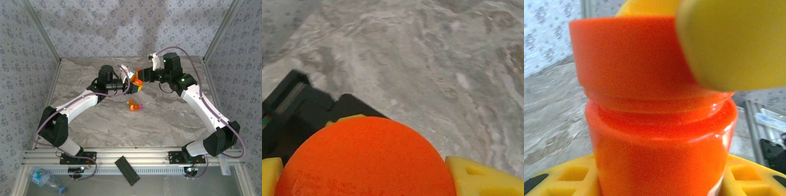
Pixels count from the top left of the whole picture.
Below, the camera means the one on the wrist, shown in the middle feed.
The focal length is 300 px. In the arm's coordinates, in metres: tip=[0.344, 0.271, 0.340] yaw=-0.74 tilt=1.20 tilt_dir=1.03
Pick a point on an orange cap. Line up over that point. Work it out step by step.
Orange cap: pixel (365, 185)
Spot straight below the gripper: (362, 175)
Gap right in the picture ≈ 0.008 m
Gap up in the picture ≈ -0.009 m
Picture right, in the arm's axes = (cos(yaw), sin(yaw)) = (cos(-0.74), sin(-0.74)) = (0.738, -0.674)
Picture up, in the arm's axes = (-sin(yaw), cos(yaw)) = (0.674, 0.738)
Move = gap right · picture right + gap up · picture up = 0.008 · (0.738, -0.674) + (-0.009) · (0.674, 0.738) = (0.000, -0.012) m
Goal = tip + move = (0.344, 0.271) + (0.000, -0.012) = (0.344, 0.259) m
Length of the move = √(0.000² + (-0.012)²) = 0.012 m
Lined up before moving (within 0.02 m)? 0.012 < 0.02, so yes
